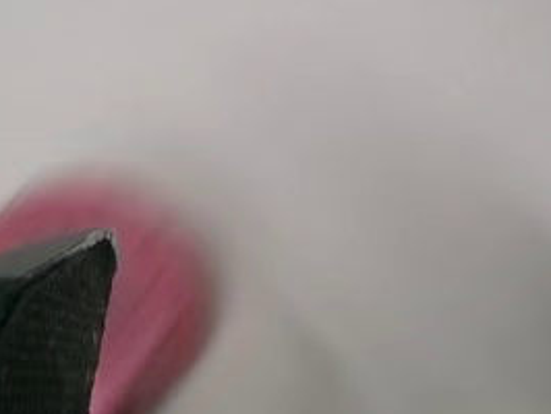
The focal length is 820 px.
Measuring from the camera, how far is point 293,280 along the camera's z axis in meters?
0.179

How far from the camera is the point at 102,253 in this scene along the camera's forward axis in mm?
101

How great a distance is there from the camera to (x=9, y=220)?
0.177 meters

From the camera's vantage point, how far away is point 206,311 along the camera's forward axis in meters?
0.177

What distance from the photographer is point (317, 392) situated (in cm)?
16.2

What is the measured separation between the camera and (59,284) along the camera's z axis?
0.276ft

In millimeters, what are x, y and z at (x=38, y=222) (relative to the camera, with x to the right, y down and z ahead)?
(-51, 3, 176)

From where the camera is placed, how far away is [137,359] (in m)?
0.157

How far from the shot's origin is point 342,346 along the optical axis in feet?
0.548

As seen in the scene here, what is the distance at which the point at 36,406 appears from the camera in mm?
77
